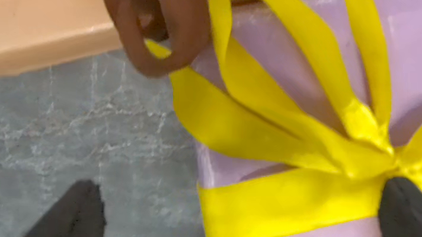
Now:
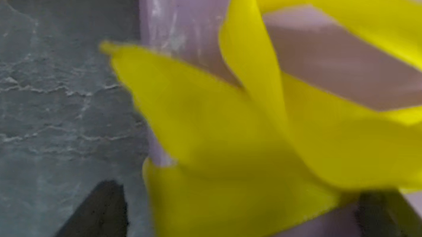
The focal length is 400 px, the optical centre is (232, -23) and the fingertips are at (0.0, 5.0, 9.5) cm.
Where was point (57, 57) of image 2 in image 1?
[140, 88]
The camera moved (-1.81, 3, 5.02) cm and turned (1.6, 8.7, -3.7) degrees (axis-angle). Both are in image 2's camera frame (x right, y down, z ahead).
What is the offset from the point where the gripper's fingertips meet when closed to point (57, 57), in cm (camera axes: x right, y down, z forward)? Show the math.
In image 1: (140, 88)
Lens distortion: small, but non-square pixels can throw off triangulation
Depth by eye ≈ 16.0 cm
Right of the camera ≈ -7.0 cm
Down from the camera ≈ 3.0 cm
From the fingertips = (right, down, depth) − fingertips = (-7.0, 3.0, 16.0) − (0.0, 5.0, 9.5) = (-7.0, -2.0, 6.5) cm
Between the fingers? no
